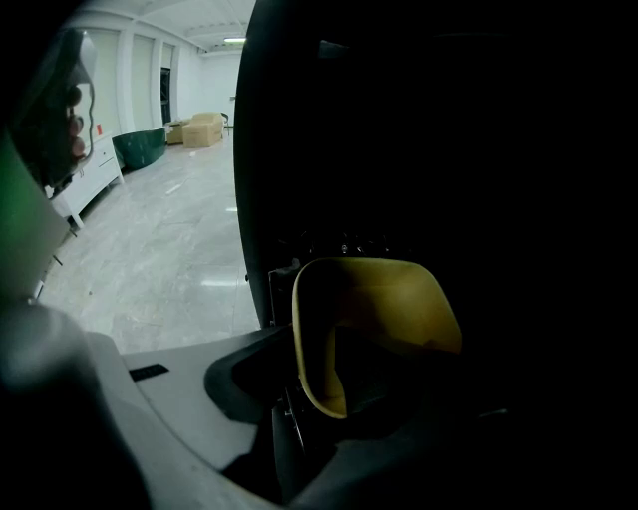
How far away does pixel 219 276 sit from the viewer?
83.1 centimetres

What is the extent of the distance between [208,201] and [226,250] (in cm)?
69.0

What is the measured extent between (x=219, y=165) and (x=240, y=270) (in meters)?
1.87

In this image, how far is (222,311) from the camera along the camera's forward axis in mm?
713

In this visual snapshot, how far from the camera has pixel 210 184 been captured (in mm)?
1418

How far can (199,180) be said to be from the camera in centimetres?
143.4

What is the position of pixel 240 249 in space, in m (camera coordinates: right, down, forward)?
(-0.542, -0.016, 0.996)

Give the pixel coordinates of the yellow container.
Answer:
(400,308)

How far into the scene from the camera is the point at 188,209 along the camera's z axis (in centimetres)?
110.6

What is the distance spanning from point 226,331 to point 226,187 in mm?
1469

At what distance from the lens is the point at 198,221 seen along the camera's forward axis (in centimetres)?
105.3

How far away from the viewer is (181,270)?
2.529ft

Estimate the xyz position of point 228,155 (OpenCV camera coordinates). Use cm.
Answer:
(-149.2, -162.0, 206.1)

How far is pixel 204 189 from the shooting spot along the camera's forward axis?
134.0 centimetres
